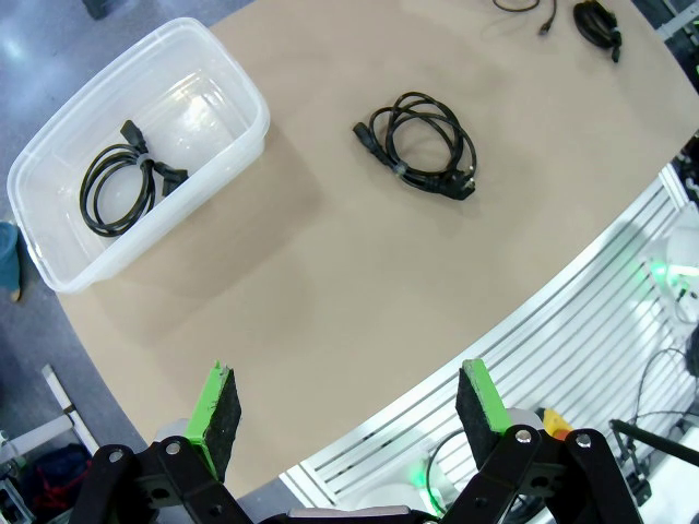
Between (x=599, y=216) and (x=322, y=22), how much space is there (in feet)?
1.661

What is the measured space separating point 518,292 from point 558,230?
0.110m

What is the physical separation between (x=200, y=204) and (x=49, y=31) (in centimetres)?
201.0

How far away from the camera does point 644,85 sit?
1.741 ft

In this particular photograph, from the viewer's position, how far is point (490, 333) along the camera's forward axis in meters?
0.641

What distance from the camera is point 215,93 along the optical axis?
487 mm

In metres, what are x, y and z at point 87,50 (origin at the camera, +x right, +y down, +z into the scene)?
(-1.229, -1.027, 1.362)

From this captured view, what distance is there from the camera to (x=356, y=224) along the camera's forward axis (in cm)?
49.8

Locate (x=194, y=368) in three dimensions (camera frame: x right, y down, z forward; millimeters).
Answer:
(-203, 130, 482)

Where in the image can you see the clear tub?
(235, 76)

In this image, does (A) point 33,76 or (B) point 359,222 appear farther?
(A) point 33,76

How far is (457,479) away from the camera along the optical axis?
633 mm

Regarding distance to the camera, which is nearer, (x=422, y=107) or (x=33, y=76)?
(x=422, y=107)

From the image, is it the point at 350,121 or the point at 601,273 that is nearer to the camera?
the point at 350,121

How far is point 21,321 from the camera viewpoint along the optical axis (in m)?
1.286

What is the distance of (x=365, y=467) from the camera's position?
0.627 m

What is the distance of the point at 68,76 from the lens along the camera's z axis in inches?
53.32

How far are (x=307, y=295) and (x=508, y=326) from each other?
36.6cm
